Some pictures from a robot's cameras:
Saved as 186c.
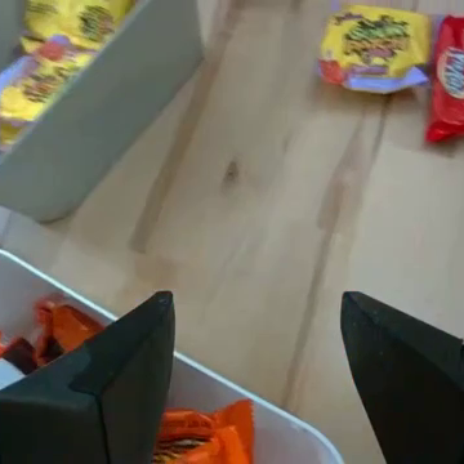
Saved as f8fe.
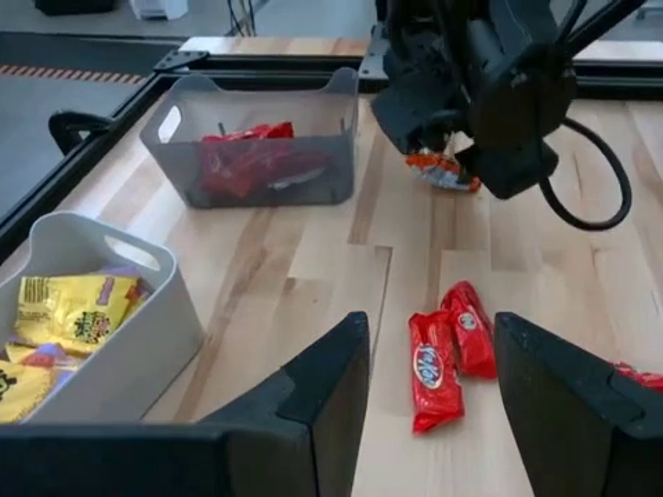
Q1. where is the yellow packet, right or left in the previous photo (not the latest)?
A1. right

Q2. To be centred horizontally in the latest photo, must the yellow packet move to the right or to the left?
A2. right

